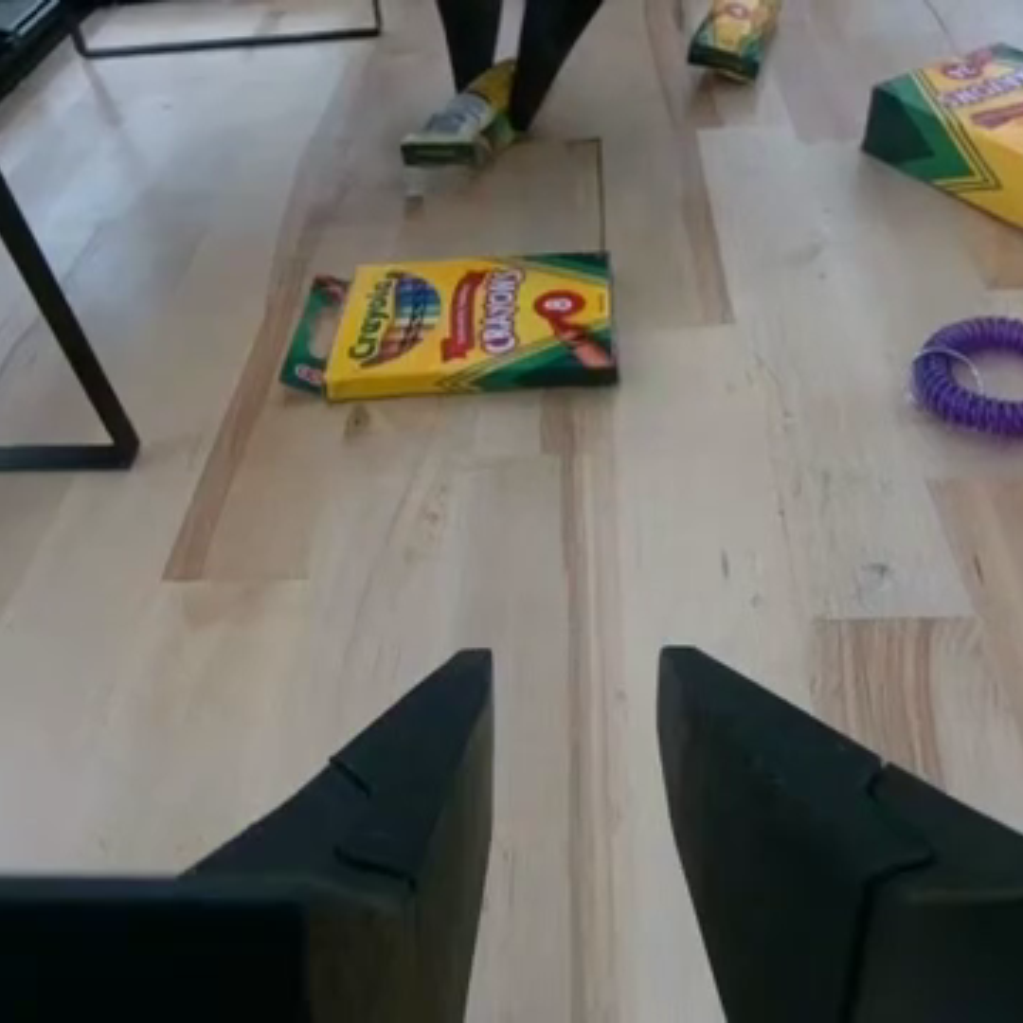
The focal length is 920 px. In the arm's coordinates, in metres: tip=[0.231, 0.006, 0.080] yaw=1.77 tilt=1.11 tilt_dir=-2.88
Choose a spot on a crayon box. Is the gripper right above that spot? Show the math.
Crayon box: at (453, 322)
Where the gripper would land: (608, 962)
Offset right in the image ≈ -0.038 m
Offset up in the image ≈ 0.210 m
Image right, in the arm's axes = (cos(yaw), sin(yaw)) = (cos(1.77), sin(1.77)) = (-0.198, 0.980)
Image up, in the arm's axes = (-sin(yaw), cos(yaw)) = (-0.980, -0.198)
Move = offset right × image right + offset up × image up = -0.038 × (-0.198, 0.980) + 0.210 × (-0.980, -0.198) = (-0.198, -0.079) m
New position = tip + move = (0.231, 0.006) + (-0.198, -0.079) = (0.033, -0.073) m
Length of the move = √((-0.198)² + (-0.079)²) = 0.213 m
Lined up (within 0.02 m)? 0.213 ≥ 0.02, so no
